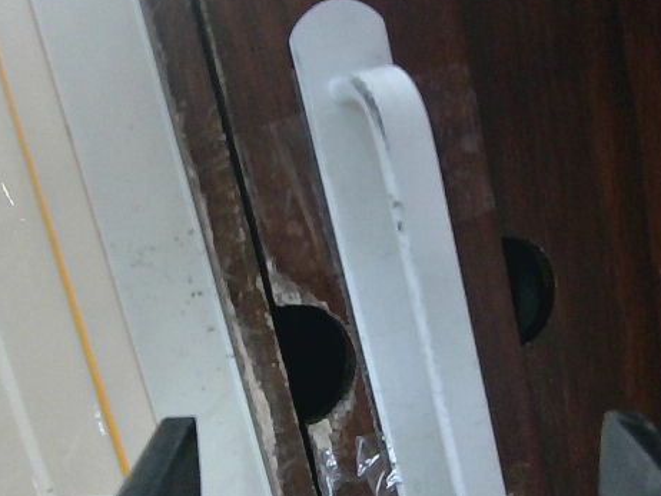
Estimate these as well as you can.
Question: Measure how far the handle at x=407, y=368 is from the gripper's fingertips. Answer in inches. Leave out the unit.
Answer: 1.7

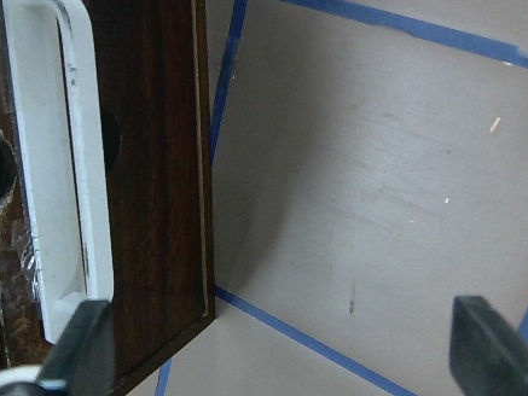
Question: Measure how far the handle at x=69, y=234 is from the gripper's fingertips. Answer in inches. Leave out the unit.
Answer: 6.5

